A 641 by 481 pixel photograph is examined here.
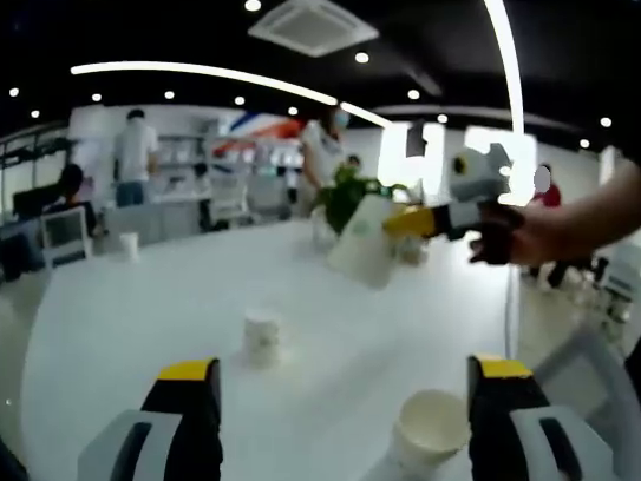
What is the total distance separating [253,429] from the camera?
0.233 metres

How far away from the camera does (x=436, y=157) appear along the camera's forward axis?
4.829 metres

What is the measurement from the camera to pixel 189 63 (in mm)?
2784

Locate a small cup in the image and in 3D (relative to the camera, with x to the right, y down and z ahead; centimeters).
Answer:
[262,337], at (-8.6, 14.1, 34.2)

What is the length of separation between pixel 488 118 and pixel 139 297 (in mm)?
5782

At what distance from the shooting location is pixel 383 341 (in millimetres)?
427

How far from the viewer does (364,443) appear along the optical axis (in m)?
0.221

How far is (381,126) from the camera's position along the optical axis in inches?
218.66

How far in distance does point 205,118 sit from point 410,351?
5383 millimetres

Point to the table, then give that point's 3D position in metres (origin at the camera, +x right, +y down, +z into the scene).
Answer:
(146, 305), at (-0.400, 0.142, 0.461)

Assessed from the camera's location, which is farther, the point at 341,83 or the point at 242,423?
the point at 341,83

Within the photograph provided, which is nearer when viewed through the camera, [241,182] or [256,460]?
[256,460]

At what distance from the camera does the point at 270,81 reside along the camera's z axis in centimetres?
332.4

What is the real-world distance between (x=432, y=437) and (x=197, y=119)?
547.3 cm

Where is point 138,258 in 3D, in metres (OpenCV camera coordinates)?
(-0.647, 0.055, 0.720)

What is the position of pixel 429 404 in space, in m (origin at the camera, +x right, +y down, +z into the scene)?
(0.097, 0.150, 0.178)

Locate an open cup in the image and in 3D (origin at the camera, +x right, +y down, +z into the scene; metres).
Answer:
(430, 429), at (0.093, 0.164, 0.157)

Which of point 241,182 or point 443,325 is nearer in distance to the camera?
point 443,325

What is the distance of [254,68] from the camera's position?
3.402 m

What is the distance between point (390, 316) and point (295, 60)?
4054 mm
